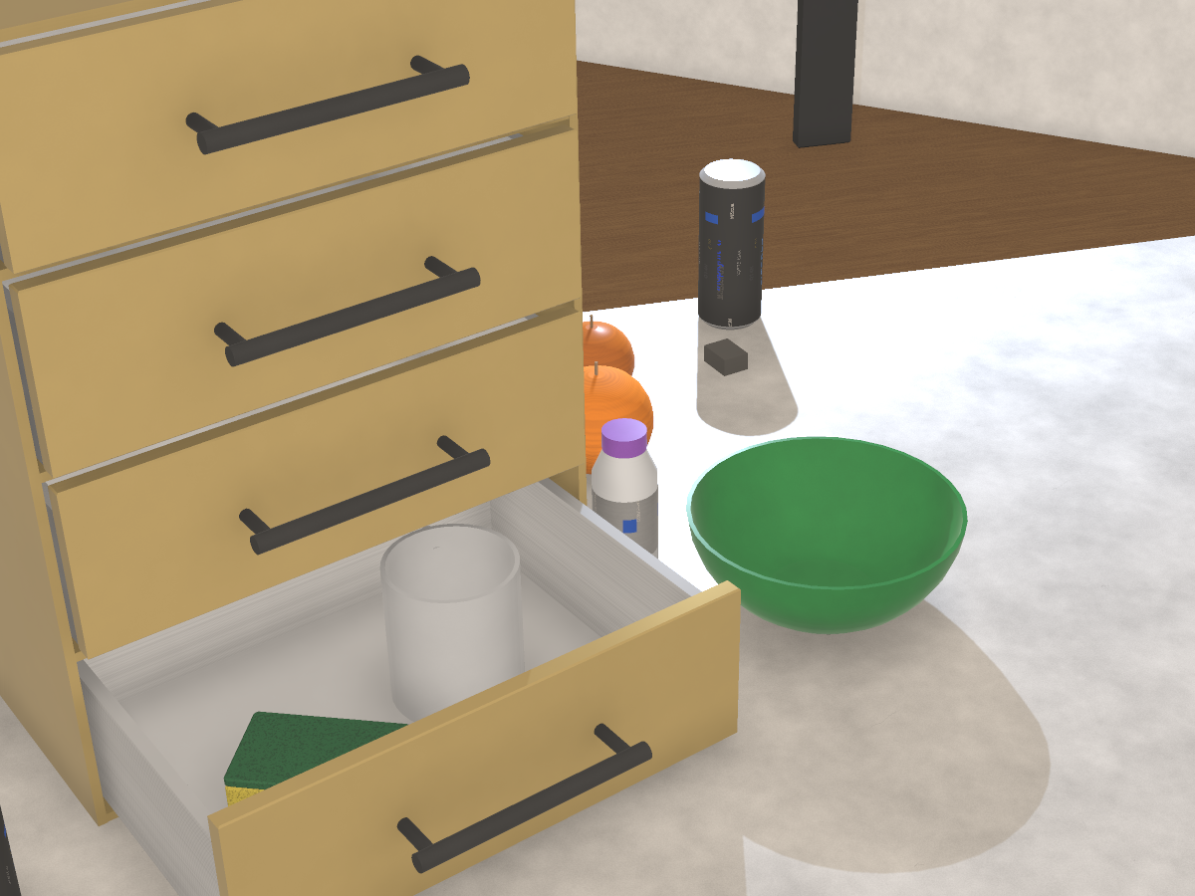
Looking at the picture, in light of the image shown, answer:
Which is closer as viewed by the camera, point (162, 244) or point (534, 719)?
point (162, 244)

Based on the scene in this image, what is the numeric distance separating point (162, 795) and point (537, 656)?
11.34 inches

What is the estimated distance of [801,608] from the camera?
3.940 feet

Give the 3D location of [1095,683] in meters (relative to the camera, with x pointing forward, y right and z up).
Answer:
(1.213, 0.311, -0.147)

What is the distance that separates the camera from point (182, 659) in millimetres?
1214

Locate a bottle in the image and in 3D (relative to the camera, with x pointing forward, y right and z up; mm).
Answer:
[627, 483], at (1278, 20, -23)

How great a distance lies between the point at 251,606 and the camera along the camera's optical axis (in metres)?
1.229

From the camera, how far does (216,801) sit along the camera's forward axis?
3.672 ft

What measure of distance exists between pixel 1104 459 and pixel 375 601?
0.551 meters

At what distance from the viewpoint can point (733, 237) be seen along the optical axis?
157.3 centimetres

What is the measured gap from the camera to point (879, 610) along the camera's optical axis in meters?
1.205

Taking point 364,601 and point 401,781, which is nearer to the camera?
point 401,781

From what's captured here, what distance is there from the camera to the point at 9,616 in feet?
3.706

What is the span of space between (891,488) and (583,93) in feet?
10.130

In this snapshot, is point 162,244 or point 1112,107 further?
point 1112,107

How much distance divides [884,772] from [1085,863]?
0.128 m

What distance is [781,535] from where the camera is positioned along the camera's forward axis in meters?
1.335

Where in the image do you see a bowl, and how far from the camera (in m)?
[826,531], 1.339 m

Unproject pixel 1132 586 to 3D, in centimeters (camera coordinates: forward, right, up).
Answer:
(130.0, 35.7, -9.3)
